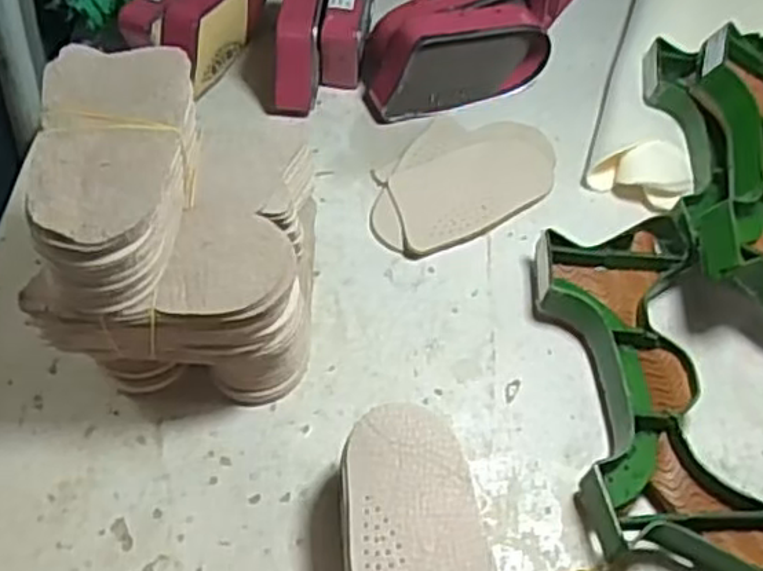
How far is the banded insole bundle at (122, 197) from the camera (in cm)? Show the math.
Edge pixels: (120, 52), (101, 316)
Physical size ≈ 15.0 cm
Apparent size = √((120 - 101)² + (316 - 52)²) = 265 px
Focal length ≈ 870 px
Distance = focal length × physical size / apparent size = 870 × 15.0 / 265 = 49.2 cm
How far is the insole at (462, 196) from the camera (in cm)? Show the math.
Edge pixels: (373, 235), (544, 134)
Physical size ≈ 16.0 cm
Apparent size = √((544 - 373)² + (235 - 134)²) = 199 px
Distance = focal length × physical size / apparent size = 870 × 16.0 / 199 = 69.9 cm
